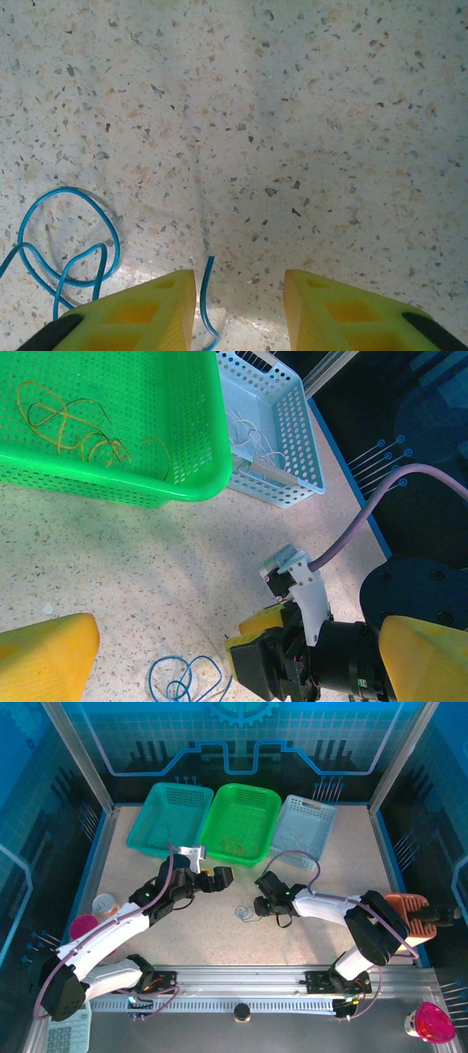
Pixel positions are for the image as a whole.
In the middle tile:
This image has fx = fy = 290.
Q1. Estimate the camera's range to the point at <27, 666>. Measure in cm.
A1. Roughly 6.5 centimetres from the viewpoint.

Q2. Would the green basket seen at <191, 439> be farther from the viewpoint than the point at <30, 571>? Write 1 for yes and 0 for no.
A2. 1

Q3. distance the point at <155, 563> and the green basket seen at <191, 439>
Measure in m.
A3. It comes to 0.160 metres.

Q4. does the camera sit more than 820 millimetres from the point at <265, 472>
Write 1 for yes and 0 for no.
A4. 0

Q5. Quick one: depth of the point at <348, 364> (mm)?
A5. About 724 millimetres from the camera.

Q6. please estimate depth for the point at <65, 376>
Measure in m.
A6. The camera is 0.342 metres from the point at <65, 376>.

